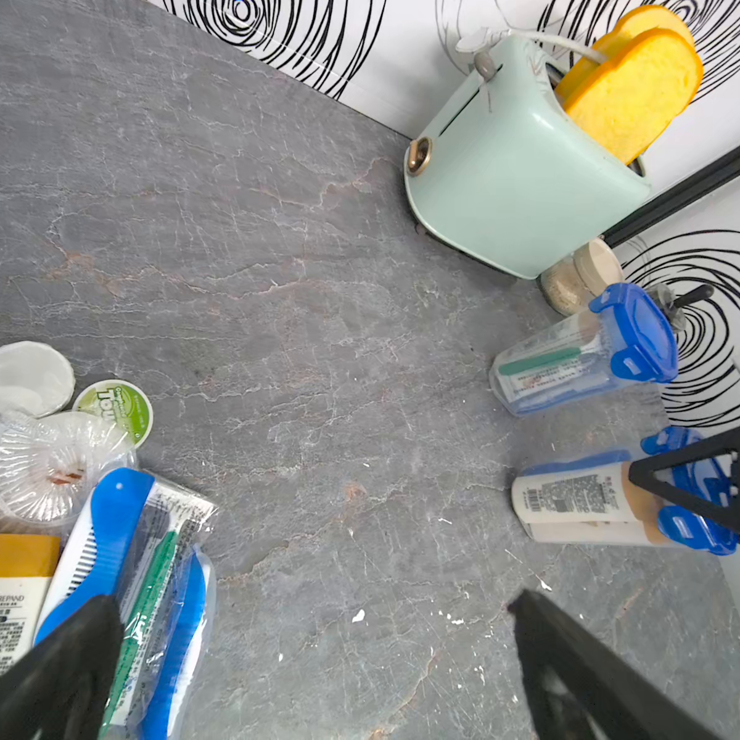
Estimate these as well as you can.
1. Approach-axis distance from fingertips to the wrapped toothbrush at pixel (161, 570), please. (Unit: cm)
I'd say 9.6 cm.
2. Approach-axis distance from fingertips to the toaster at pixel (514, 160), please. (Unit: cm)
I'd say 37.5 cm.
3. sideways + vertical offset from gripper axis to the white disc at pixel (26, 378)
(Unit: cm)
The sideways and vertical offset from the gripper's axis to the white disc at pixel (26, 378) is 16.7 cm to the left and 2.2 cm down.
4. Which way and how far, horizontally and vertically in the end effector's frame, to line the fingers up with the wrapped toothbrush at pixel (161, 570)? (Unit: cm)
Shift 8.4 cm to the left and 10.5 cm down.
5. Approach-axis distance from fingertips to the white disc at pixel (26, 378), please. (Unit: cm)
I'd say 15.2 cm.
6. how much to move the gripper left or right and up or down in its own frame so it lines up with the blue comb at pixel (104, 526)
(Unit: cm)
The sideways and vertical offset from the gripper's axis to the blue comb at pixel (104, 526) is 11.3 cm to the left and 8.1 cm down.
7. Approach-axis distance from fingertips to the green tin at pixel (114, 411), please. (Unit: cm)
I'd say 15.8 cm.
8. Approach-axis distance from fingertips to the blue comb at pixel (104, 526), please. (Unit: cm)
I'd say 10.2 cm.
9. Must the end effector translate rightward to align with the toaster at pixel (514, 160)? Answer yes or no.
Yes
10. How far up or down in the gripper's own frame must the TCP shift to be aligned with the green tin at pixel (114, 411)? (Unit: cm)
For the arm to point straight at the green tin at pixel (114, 411), its up/down shift in the gripper's own frame is 4.7 cm down.
